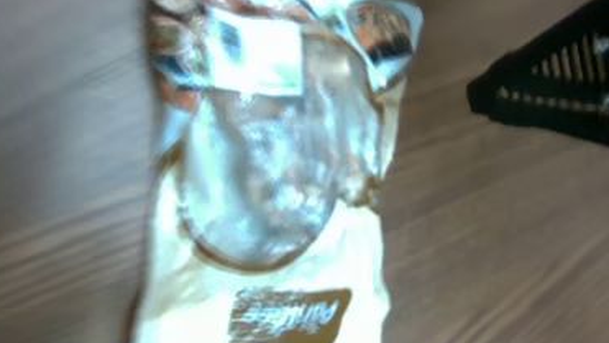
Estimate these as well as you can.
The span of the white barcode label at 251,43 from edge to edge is 5 cm.
